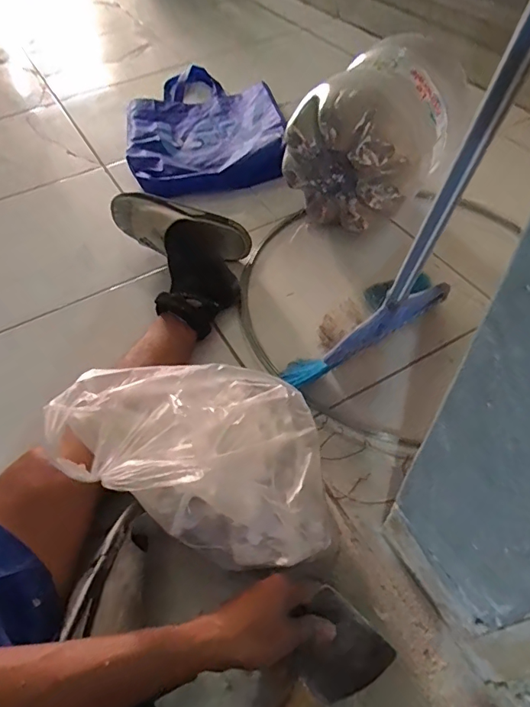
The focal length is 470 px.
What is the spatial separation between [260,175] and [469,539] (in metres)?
0.854

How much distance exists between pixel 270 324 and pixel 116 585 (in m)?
0.438

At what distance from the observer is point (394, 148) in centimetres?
70.0

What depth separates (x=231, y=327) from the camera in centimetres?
74.6

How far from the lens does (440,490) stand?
37.5 cm

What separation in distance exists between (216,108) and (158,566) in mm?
1129

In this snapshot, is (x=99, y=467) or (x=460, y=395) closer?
(x=460, y=395)

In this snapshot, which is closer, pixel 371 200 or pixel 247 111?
pixel 371 200

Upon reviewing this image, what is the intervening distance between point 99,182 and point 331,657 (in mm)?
1068

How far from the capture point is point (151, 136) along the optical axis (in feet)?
3.587

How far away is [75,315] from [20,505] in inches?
16.07

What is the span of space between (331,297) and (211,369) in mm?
338

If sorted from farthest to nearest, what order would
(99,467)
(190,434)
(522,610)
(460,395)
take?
1. (190,434)
2. (99,467)
3. (522,610)
4. (460,395)

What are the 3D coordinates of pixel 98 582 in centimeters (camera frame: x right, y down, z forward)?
(-15.8, 21.7, 44.4)

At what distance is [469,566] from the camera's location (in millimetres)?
384

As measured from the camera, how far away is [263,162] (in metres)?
0.995

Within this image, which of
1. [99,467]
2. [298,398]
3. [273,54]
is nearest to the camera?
[99,467]

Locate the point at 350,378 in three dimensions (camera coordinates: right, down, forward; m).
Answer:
(0.123, 0.036, 0.677)

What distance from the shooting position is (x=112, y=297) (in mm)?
831

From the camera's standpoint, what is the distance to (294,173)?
814 millimetres

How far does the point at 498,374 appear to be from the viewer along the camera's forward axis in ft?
0.848

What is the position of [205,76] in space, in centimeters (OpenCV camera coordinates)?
(-16.6, -76.5, 129.2)
